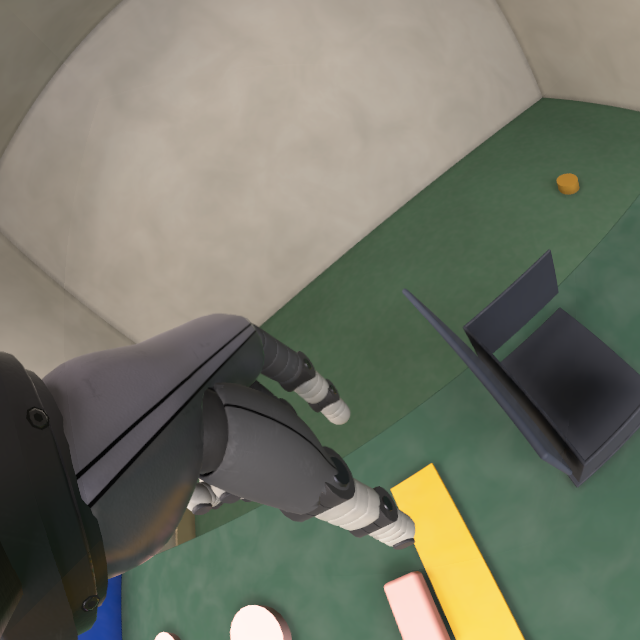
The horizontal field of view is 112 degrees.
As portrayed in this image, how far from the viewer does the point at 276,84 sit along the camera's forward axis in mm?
1513

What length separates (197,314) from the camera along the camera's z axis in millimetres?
2183

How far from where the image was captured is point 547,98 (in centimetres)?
174.7

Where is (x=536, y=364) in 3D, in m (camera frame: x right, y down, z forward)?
(0.211, 0.043, 0.267)

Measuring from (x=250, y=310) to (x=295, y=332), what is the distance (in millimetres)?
454

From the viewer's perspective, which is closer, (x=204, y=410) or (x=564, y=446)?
(x=204, y=410)

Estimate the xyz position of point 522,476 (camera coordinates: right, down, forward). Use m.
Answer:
(0.174, 0.135, 0.221)

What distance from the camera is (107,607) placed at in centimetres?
36.7

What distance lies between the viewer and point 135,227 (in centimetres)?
175.1

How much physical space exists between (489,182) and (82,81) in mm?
2496

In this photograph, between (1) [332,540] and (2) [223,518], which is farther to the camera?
(2) [223,518]

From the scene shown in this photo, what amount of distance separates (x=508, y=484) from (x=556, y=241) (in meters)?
1.346

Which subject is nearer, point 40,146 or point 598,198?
point 598,198

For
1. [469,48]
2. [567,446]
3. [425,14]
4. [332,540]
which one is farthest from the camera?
[469,48]

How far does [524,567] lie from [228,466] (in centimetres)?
26.4

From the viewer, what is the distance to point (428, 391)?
1.178m

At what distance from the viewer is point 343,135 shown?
176.8cm

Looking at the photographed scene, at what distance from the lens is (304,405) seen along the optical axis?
156.7cm

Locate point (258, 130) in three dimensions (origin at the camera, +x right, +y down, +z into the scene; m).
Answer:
(-0.355, -1.093, 1.643)

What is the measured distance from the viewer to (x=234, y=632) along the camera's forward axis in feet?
0.832

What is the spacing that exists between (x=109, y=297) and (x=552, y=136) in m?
3.157

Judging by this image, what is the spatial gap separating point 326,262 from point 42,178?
2.024 m

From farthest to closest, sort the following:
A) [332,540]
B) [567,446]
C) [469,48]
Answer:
[469,48] → [332,540] → [567,446]
